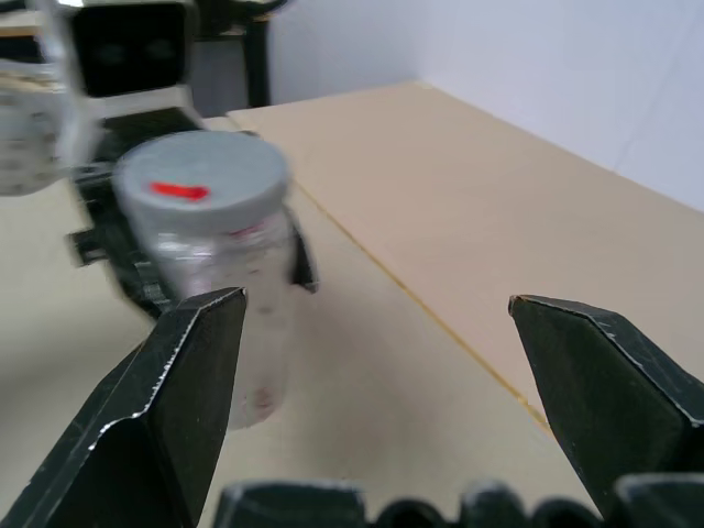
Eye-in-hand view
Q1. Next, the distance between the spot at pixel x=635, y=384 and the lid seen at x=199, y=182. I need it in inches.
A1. 4in

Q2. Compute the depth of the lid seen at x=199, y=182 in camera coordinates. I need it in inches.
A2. 5in

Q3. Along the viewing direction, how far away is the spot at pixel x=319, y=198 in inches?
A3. 19in

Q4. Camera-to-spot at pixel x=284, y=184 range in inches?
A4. 5in

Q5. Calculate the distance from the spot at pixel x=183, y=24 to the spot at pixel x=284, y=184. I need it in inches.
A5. 3in

